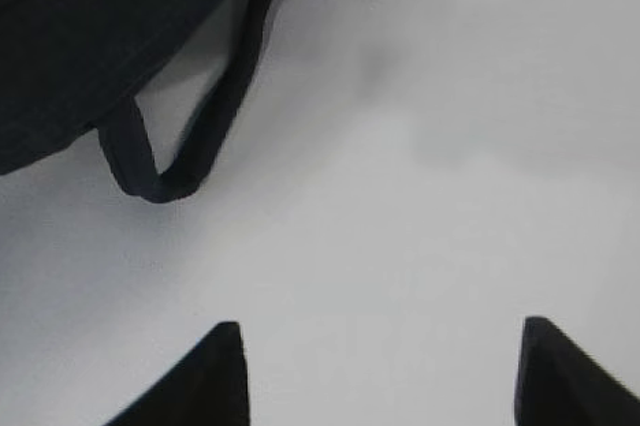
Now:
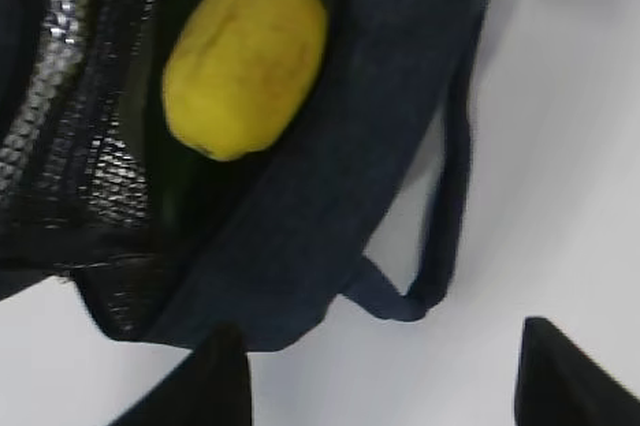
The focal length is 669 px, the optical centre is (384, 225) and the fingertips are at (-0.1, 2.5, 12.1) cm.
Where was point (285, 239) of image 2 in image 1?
[54, 42]
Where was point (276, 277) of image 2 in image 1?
[30, 84]
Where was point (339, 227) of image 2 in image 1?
[116, 49]
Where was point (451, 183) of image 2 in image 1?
[231, 85]
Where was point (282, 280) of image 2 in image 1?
[38, 82]
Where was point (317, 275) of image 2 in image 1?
[78, 91]
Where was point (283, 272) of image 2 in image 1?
[41, 81]
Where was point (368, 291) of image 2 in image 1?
[125, 143]
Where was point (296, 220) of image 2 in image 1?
[67, 30]
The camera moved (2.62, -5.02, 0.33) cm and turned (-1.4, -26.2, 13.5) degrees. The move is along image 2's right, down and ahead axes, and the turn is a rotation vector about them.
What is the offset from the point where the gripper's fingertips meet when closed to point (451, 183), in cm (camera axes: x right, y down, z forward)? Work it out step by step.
Same point in image 1: (231, 85)
Lens distortion: small
With the camera's turn undone = (231, 85) rotated by (1.4, 26.2, -13.5) degrees = (509, 72)
Parallax in y = 72 − 183 = -111 px
Pixels from centre = 72 − 225 = -153 px
Depth = (focal length × move down − pixels from centre × move ahead) / parallax = (669 × (-5.02) − (-153) × 0.33) / (-111) = (-3358.38 − (-50.49)) / (-111) = -3307.89 / (-111) = 29.8 cm
Right of the camera = (x − centre x) × depth / focal length = (451 − 384) × 29.8 / 669 = 3.0 cm
Down from the camera = (y − centre y) × depth / focal length = (183 − 225) × 29.8 / 669 = -1.9 cm
From the fingertips = (right, down, depth) − fingertips = (3.0, -1.9, 29.8) − (-0.1, 2.5, 12.1) = (3.1, -4.4, 17.7) cm
Between the fingers? no
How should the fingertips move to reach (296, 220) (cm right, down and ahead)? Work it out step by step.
Same point in image 1: (67, 30)
Lens distortion: small
With the camera's turn undone = (67, 30) rotated by (1.4, 26.2, -13.5) degrees = (357, 72)
Parallax in y = 72 − 220 = -148 px
Pixels from centre = 72 − 225 = -153 px
Depth = (focal length × move down − pixels from centre × move ahead) / parallax = (669 × (-5.02) − (-153) × 0.33) / (-148) = (-3358.38 − (-50.49)) / (-148) = -3307.89 / (-148) = 22.4 cm
Right of the camera = (x − centre x) × depth / focal length = (296 − 384) × 22.4 / 669 = -2.9 cm
Down from the camera = (y − centre y) × depth / focal length = (220 − 225) × 22.4 / 669 = -0.2 cm
From the fingertips = (right, down, depth) − fingertips = (-2.9, -0.2, 22.4) − (-0.1, 2.5, 12.1) = (-2.8, -2.7, 10.3) cm
Between the fingers? no
